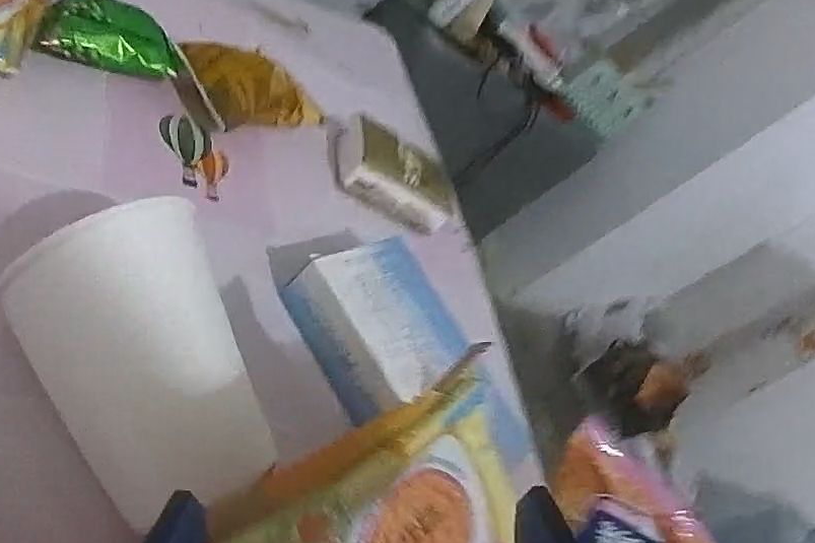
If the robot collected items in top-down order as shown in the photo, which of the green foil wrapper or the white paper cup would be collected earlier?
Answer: the green foil wrapper
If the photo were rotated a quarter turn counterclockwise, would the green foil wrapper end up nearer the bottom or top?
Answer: bottom
